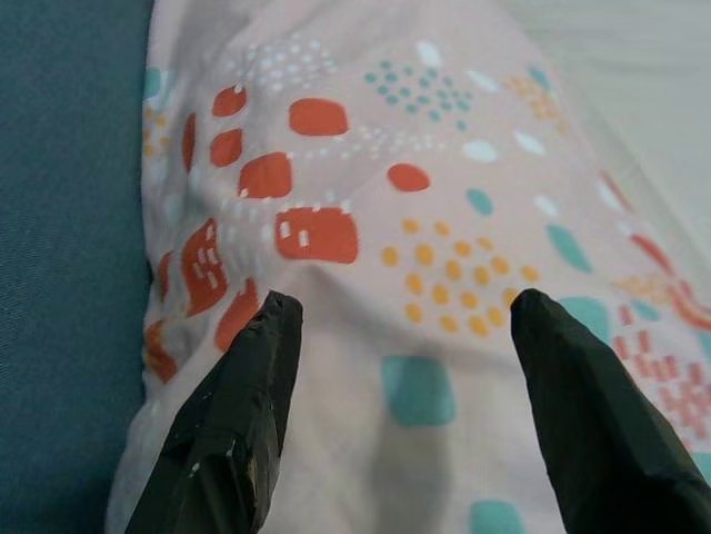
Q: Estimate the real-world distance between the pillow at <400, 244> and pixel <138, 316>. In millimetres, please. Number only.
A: 177
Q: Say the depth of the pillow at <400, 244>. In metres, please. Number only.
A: 0.18
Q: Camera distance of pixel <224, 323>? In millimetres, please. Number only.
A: 175
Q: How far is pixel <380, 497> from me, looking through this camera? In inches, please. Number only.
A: 5
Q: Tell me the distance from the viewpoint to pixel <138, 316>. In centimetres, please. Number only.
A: 27
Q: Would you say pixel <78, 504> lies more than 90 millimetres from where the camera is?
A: Yes.
